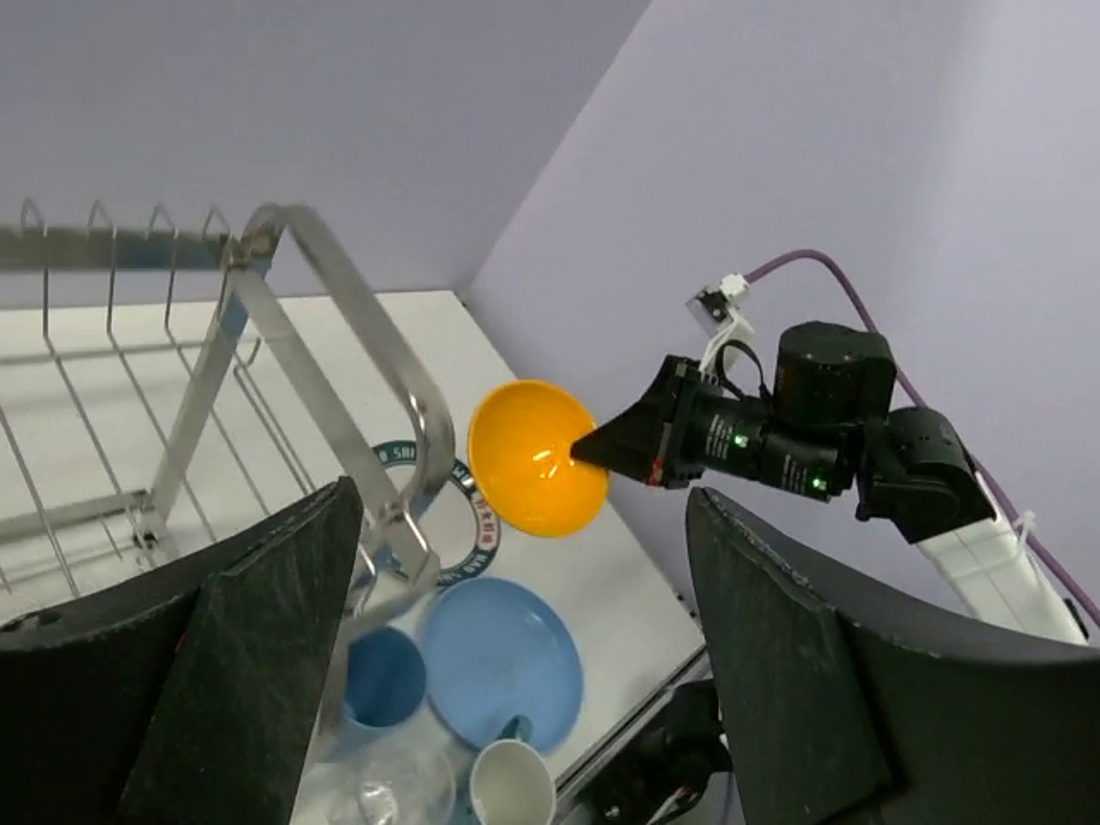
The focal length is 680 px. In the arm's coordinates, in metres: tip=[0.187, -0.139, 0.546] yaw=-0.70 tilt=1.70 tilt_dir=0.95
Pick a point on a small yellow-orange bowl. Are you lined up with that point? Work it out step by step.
Small yellow-orange bowl: pixel (525, 428)
Spot straight below the gripper: below the image
Gap right in the image ~ 0.123 m
Gap up in the image ~ 0.306 m
Image right, in the arm's axes = (cos(yaw), sin(yaw)) = (cos(-0.70), sin(-0.70)) = (0.765, -0.644)
Image up, in the arm's axes = (-sin(yaw), cos(yaw)) = (0.644, 0.765)
Move = gap right * image right + gap up * image up = 0.123 * (0.765, -0.644) + 0.306 * (0.644, 0.765) = (0.291, 0.155) m
Target = tip + move = (0.187, -0.139) + (0.291, 0.155) = (0.478, 0.016) m
Distance to move = sqrt(0.291**2 + 0.155**2) = 0.330 m
Lined up (within 0.02 m)? 0.330 >= 0.02, so no
